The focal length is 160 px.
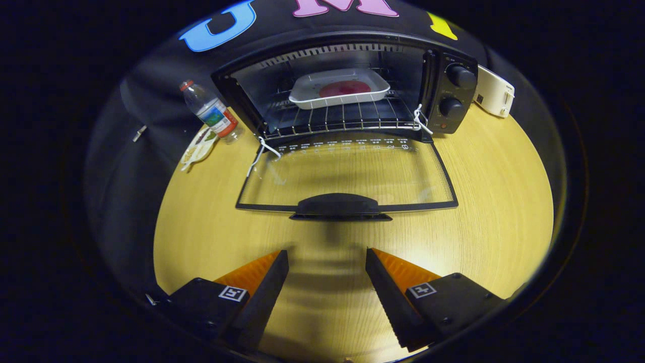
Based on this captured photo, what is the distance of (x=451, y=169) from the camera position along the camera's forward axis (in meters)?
0.200

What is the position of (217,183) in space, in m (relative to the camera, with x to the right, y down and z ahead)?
(-0.223, -0.001, 0.275)

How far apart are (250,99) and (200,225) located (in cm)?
28.5

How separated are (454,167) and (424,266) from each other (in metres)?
0.180

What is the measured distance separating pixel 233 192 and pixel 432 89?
1.207ft

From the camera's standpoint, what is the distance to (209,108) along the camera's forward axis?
23.2cm

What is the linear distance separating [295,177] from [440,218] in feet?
0.712

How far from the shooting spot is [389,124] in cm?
22.1

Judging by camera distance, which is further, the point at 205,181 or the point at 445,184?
the point at 205,181

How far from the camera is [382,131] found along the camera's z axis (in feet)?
0.774

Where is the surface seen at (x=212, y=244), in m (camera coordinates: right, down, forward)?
(-0.201, 0.121, 0.213)

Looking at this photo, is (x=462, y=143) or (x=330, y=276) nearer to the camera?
(x=330, y=276)

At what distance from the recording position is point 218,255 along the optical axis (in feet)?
0.662

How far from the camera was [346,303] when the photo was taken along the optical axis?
0.480 ft

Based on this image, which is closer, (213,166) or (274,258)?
(274,258)

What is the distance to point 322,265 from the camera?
0.567 ft

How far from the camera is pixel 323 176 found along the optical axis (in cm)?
22.7
